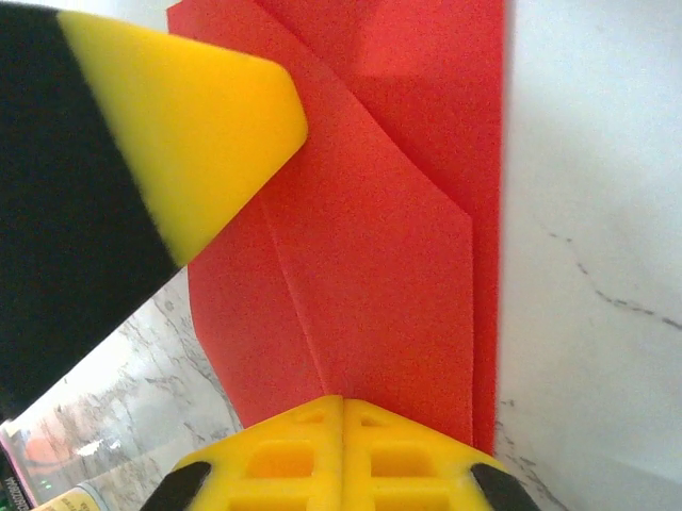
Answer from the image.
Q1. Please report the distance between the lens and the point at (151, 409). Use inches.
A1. Around 6.6 in.

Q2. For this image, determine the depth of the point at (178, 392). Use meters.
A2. That's 0.151 m.

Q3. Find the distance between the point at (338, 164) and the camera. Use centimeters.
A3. That's 8.4 cm.

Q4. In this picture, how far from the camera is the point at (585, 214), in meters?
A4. About 0.062 m.

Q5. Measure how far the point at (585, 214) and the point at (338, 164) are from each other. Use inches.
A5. Straight line: 1.8 in.

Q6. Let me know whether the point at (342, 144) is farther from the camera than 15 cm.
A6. no

